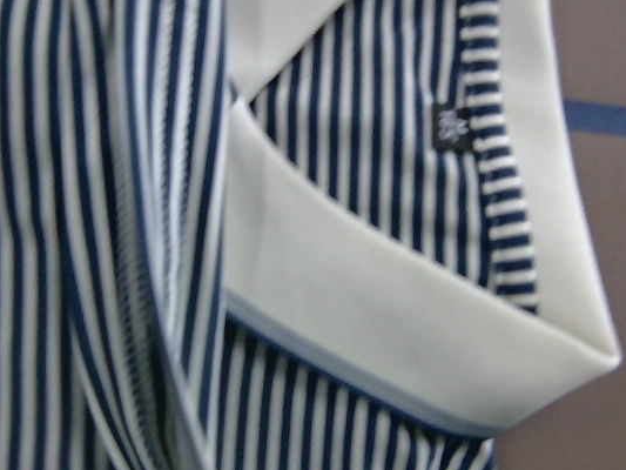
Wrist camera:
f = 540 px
<question>In this image, is the spot at (81, 244) over 60 millimeters away from the camera? Yes or no?</question>
<answer>yes</answer>
<question>In this image, is the spot at (302, 425) over 300 millimeters away from the camera? Yes or no?</question>
<answer>no</answer>
<question>In this image, is the spot at (260, 1) over 70 millimeters away from the camera? Yes or no?</question>
<answer>yes</answer>
<question>In this image, is the spot at (445, 364) over 95 millimeters away from the camera? Yes or no?</question>
<answer>yes</answer>
